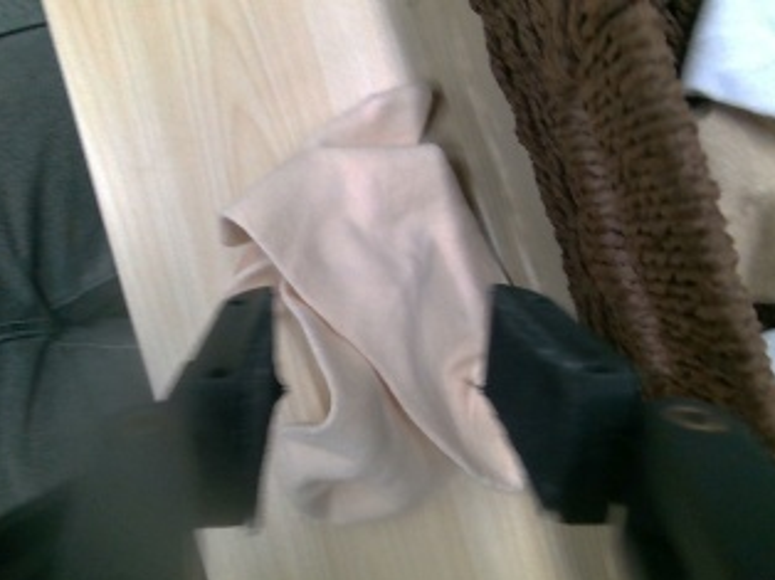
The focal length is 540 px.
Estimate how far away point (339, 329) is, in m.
0.207
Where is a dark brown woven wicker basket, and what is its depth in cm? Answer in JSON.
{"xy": [583, 55], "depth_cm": 11.9}
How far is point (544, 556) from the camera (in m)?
0.207
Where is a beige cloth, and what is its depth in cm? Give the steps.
Position in the image: (356, 228)
Edges: (332, 121), (417, 499)
Span in pixels = √((417 − 332)² + (499 − 121)²) = 387 px
Real span ≈ 15.5 cm
Distance from the camera = focal length × real span ÷ span in pixels = 540 × 15.5 ÷ 387 = 21.6 cm
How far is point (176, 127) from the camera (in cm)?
22.6
